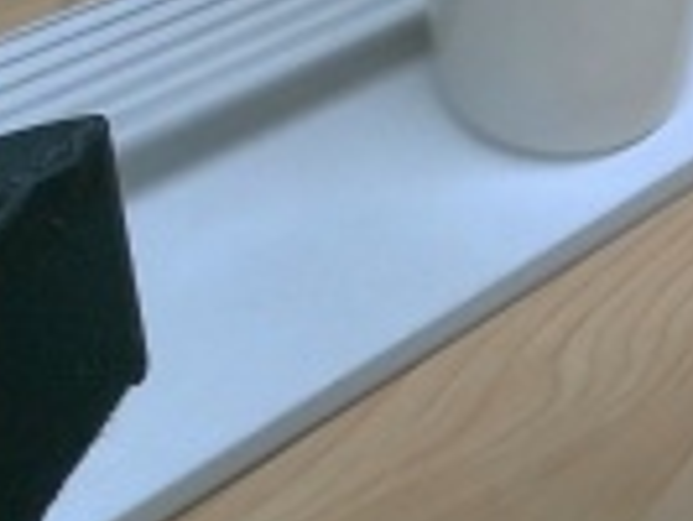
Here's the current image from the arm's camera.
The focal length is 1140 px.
[request] I'd like the distance from the camera to the spot at (x=424, y=247). Use centimeters. Format: JSON
[reply] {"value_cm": 26.1}
[request] How far would I have to move to get from the spot at (x=429, y=393) to the spot at (x=85, y=304) in a straight line (centimeters)? Format: JSON
[reply] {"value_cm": 17.3}
[request] How far is the spot at (x=429, y=393) from me, looking through this camera (centimeters)? Format: JSON
[reply] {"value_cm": 25.2}
[request] What's the z-distance of the spot at (x=85, y=304) from the camera (centimeters)? Format: JSON
[reply] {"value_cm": 8.5}
[request] Measure the straight-line distance from the spot at (x=169, y=70) to the spot at (x=336, y=461). Use centimeters. Format: JSON
[reply] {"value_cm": 11.9}
[request] Which of the spot at (x=216, y=268) and the spot at (x=169, y=70) is at the greater distance from the camera? Format: JSON
[reply] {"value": "spot at (x=169, y=70)"}
[request] Let me know the depth of the spot at (x=221, y=278). Use centimeters. Format: JSON
[reply] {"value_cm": 26.2}
[request] How far does the camera sit from the spot at (x=336, y=461) (centimeters)? Format: JSON
[reply] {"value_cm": 24.5}
